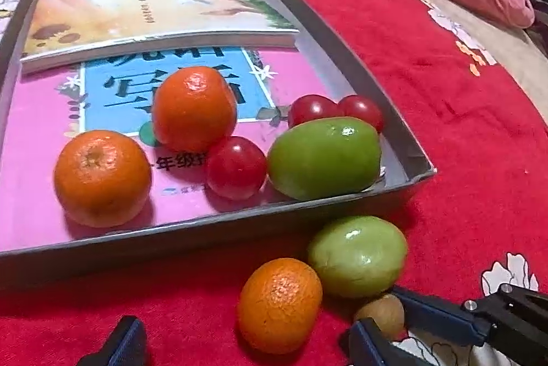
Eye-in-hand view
how long is the thing, the green fruit seen at (327, 156)
Answer in cm.

5.1 centimetres

Looking at the green fruit seen at (327, 156), how wide is it (cm)?

3.4 centimetres

Which is nearest the camera out of the grey tray and the small brown fruit seen at (388, 313)?

the small brown fruit

